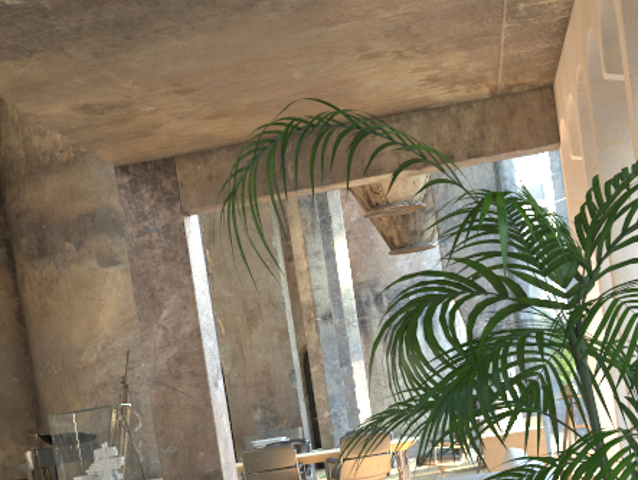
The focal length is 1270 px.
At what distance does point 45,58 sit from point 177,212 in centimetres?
376

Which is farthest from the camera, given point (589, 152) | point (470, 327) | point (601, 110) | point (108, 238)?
point (108, 238)

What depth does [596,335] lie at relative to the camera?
2447mm

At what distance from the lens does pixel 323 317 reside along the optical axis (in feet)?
60.9

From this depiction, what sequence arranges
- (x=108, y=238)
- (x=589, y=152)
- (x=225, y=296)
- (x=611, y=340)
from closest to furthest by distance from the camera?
(x=611, y=340)
(x=589, y=152)
(x=225, y=296)
(x=108, y=238)

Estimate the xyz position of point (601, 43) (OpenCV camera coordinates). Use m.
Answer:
(1.79, -1.20, 8.52)

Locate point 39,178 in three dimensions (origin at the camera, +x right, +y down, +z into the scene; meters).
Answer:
(-5.84, -1.25, 27.23)

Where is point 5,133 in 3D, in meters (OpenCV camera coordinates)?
(-6.71, -2.21, 28.01)

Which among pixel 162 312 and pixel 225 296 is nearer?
pixel 162 312

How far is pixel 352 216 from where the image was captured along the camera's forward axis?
26.1 meters

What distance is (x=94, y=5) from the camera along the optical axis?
26.9 ft

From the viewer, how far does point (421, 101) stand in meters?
12.1

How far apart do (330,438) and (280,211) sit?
9.47 meters

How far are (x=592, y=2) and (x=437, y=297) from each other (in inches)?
245

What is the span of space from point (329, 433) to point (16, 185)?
12157 millimetres

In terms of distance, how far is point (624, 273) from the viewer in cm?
928

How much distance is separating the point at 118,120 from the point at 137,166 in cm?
176

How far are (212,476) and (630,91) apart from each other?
21.0 feet

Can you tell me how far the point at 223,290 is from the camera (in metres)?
19.6

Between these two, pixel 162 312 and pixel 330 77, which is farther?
pixel 162 312

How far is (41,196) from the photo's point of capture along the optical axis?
89.2 feet

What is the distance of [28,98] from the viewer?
997 cm

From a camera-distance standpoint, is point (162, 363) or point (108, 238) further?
point (108, 238)
